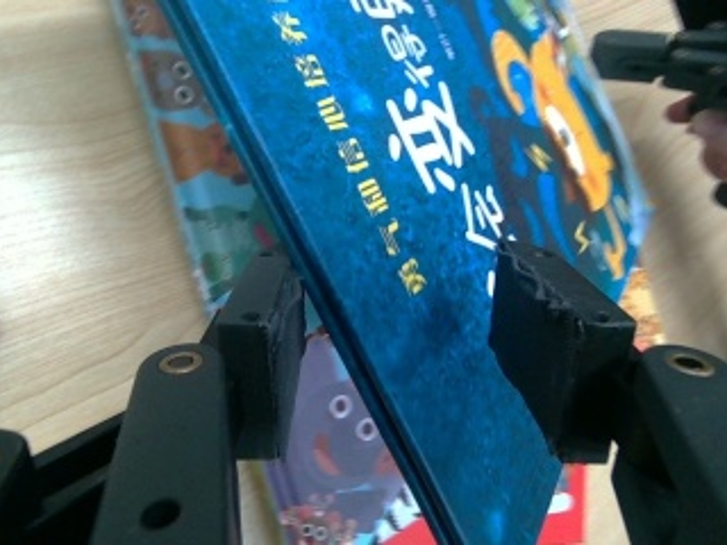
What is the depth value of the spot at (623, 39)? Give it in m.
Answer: Depth: 0.299 m.
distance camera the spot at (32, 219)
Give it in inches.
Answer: It's about 6.6 in away.
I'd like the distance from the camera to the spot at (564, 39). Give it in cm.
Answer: Close to 28.6 cm.
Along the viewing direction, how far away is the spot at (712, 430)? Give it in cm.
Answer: Estimated at 5.8 cm.
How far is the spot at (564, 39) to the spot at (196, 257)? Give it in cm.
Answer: It's about 24.5 cm.
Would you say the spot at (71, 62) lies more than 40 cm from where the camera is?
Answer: No
